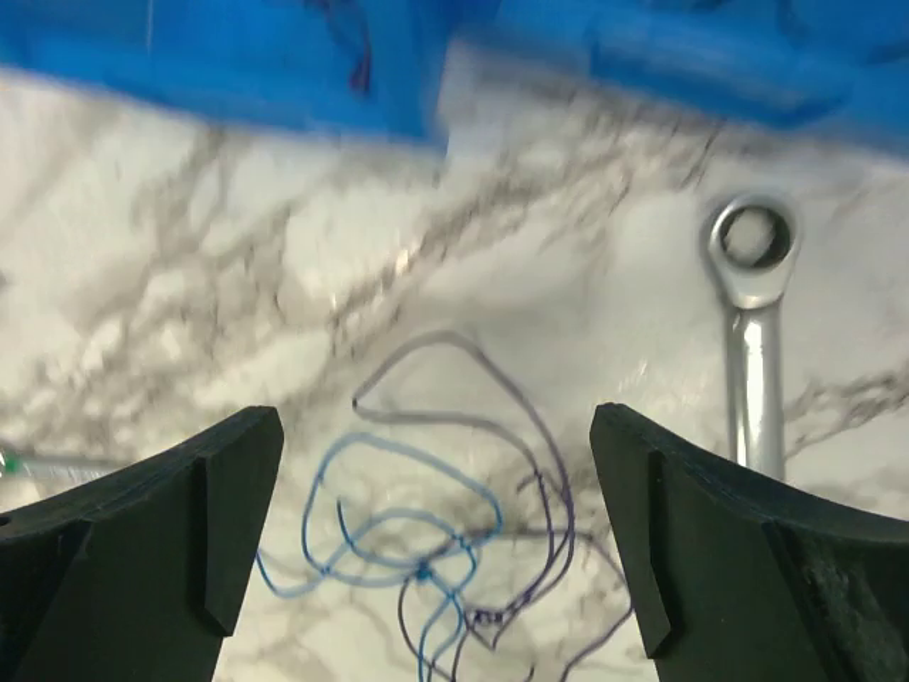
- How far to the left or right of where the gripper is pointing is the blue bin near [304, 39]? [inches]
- 2.1 in left
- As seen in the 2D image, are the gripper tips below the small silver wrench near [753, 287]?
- yes
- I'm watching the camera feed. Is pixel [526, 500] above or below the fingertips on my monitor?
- below
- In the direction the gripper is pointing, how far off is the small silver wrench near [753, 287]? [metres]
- around 0.068 m
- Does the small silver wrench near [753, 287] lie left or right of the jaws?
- right
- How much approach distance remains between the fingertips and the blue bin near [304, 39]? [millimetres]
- around 155 mm
